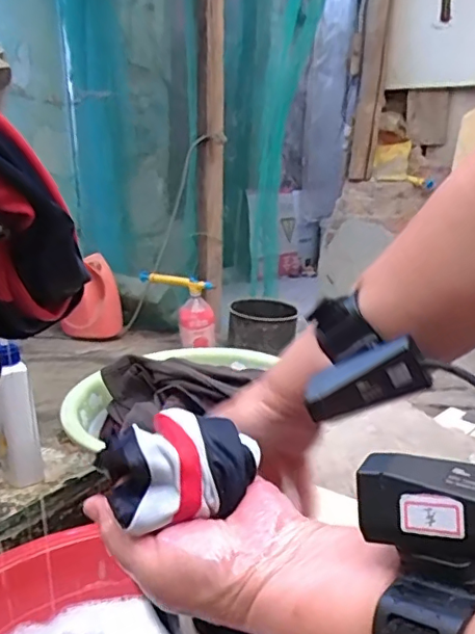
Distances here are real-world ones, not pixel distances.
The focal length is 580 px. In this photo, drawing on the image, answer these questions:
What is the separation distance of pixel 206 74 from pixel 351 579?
1.803 meters

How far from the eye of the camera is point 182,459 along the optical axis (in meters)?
0.281

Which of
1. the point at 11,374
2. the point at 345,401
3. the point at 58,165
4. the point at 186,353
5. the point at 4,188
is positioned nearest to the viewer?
the point at 345,401

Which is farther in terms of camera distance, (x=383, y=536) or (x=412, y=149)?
(x=412, y=149)

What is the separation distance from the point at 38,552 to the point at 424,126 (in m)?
2.327

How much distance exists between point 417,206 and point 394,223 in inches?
5.02

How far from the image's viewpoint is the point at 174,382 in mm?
781

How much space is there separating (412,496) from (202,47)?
1.801 meters

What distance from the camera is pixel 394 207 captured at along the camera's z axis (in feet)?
8.035

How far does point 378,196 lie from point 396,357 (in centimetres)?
227.6

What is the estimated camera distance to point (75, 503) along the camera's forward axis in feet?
2.600

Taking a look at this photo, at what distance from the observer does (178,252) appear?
1.859 metres

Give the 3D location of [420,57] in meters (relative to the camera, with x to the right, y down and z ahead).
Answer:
(0.717, -0.995, 2.418)

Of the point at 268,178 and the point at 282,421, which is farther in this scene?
the point at 268,178

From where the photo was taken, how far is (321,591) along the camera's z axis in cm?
23.2

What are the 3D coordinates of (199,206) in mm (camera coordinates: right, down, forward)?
(-117, -326, 1834)

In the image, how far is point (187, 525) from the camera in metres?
0.279

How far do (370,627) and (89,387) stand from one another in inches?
27.13

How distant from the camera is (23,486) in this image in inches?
31.77

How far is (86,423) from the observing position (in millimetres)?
814

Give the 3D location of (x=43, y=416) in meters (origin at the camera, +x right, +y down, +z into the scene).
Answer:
(-0.407, 0.212, 1.204)

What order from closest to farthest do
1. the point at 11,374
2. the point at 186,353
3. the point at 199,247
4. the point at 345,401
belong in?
the point at 345,401
the point at 11,374
the point at 186,353
the point at 199,247

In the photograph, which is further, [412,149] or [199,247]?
[412,149]
